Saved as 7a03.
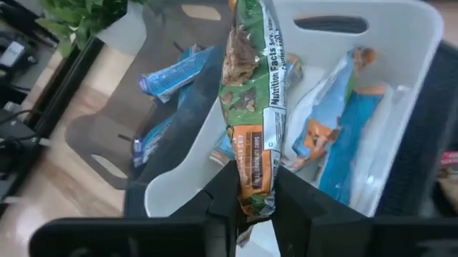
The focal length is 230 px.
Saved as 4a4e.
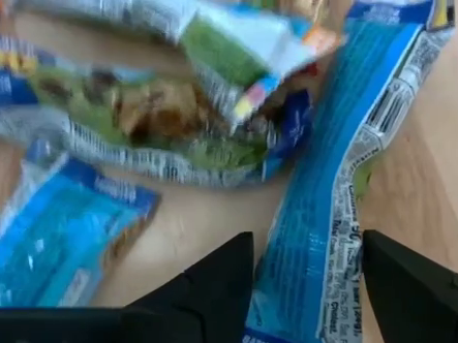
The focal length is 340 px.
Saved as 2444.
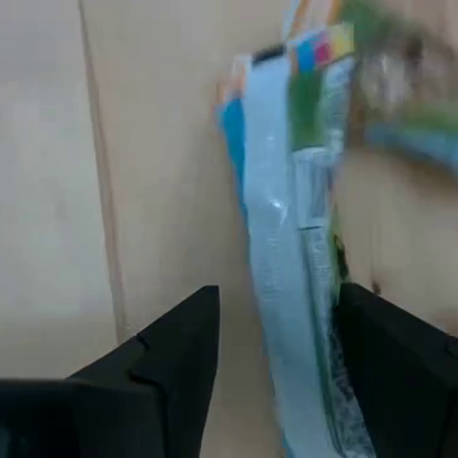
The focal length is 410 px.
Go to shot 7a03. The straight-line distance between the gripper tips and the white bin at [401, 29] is 14 centimeters.
